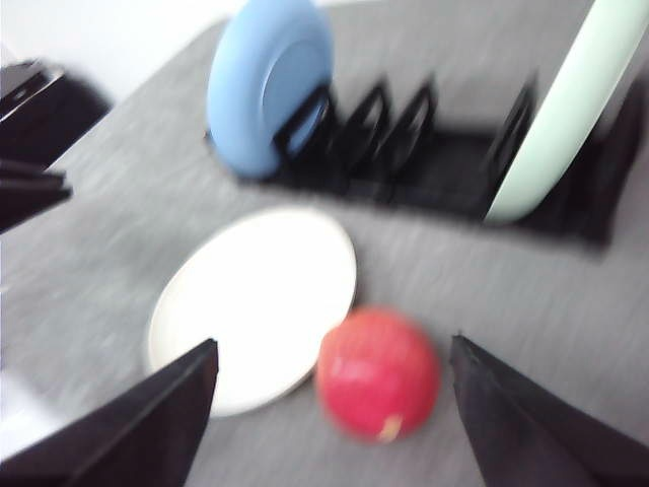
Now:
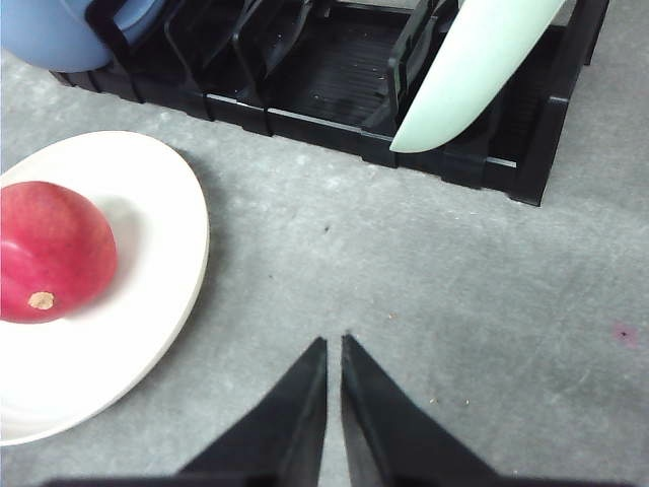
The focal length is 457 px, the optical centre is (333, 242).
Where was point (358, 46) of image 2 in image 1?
[456, 152]
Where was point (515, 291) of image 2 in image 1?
[590, 314]
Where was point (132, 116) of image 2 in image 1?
[291, 205]
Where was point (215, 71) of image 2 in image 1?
[354, 173]
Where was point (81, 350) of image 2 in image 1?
[264, 360]
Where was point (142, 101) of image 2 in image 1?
[298, 196]
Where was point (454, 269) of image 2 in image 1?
[541, 300]
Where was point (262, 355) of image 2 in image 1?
hidden
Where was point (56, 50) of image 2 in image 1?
[253, 162]
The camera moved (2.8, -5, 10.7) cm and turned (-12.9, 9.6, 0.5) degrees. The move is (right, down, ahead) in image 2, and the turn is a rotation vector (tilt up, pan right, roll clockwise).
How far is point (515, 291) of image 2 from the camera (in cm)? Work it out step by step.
In image 1: (590, 314)
Lens distortion: small
Without the rotation = (590, 314) rotated by (12.9, -9.6, -0.5) degrees = (495, 207)
Shift in y = 207 - 291 = -84 px
Pixels from centre = 207 - 242 = -35 px
Depth = (focal length * move down - pixels from centre * move ahead) / shift = (457 * (-5) - (-35) * 10.7) / (-84) = (-2285 - (-374.5)) / (-84) = -1910.5 / (-84) = 22.7 cm
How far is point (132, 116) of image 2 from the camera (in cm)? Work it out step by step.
In image 1: (291, 205)
Lens distortion: small
Without the rotation = (291, 205) rotated by (12.9, -9.6, -0.5) degrees = (207, 95)
Shift in x = 207 - 132 = 75 px
Pixels from centre = 207 - 333 = -126 px
Depth = (focal length * move right - pixels from centre * move ahead) / shift = (457 * 2.8 - (-126) * 10.7) / 75 = (1279.6 - (-1348.2)) / 75 = 2627.8 / 75 = 35.0 cm
